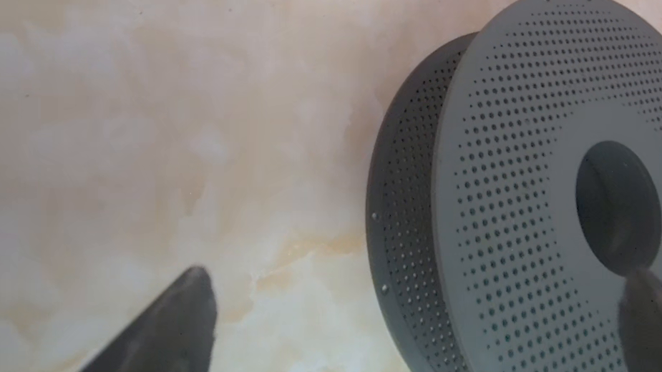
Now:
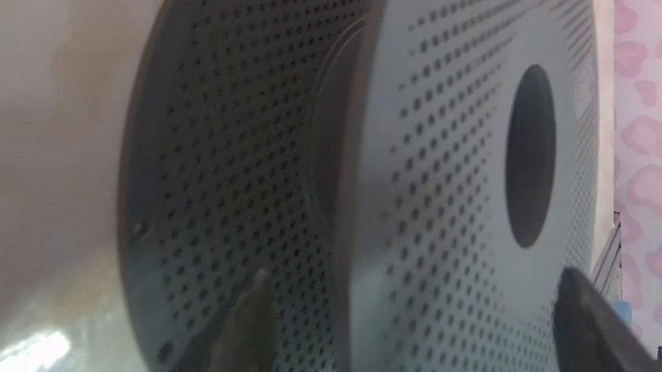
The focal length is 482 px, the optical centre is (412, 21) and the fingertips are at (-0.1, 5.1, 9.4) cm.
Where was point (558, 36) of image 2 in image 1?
[644, 125]
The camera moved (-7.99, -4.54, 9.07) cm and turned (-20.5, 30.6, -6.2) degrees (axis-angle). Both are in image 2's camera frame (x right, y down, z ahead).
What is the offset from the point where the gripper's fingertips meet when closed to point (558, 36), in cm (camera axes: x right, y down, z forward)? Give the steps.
In image 1: (644, 125)
Lens distortion: small
With the camera's turn undone = (644, 125) rotated by (20.5, -30.6, 6.2) degrees = (365, -46)
Disparity in x = 365 − 558 = -193 px
Pixels from centre = 365 − 412 = -47 px
Depth = (focal length × move right − pixels from centre × move ahead) ÷ disparity = (482 × (-7.99) − (-47) × 9.07) ÷ (-193) = (-3851.18 − (-426.29)) ÷ (-193) = -3424.89 ÷ (-193) = 17.7 cm
Right of the camera = (x − centre x) × depth ÷ focal length = (558 − 412) × 17.7 ÷ 482 = 5.4 cm
Down from the camera = (y − centre y) × depth ÷ focal length = (36 − 21) × 17.7 ÷ 482 = 0.6 cm
From the fingertips = (right, down, depth) − fingertips = (5.4, 0.6, 17.7) − (-0.1, 5.1, 9.4) = (5.5, -4.5, 8.3) cm
Is that point where the fingertips would close? no
